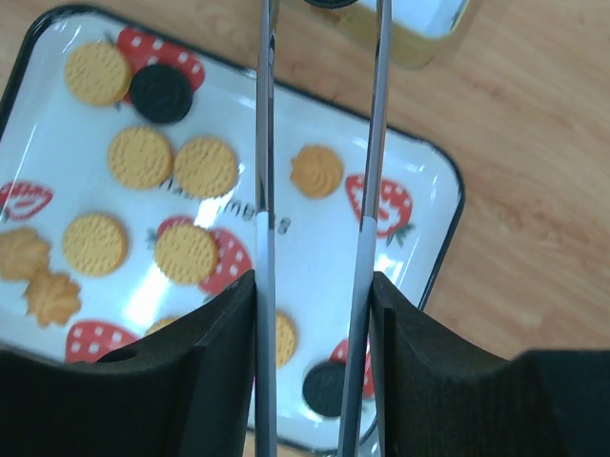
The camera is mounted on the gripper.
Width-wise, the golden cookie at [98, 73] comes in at 2 inches.
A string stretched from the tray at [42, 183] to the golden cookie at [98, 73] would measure 4 inches.
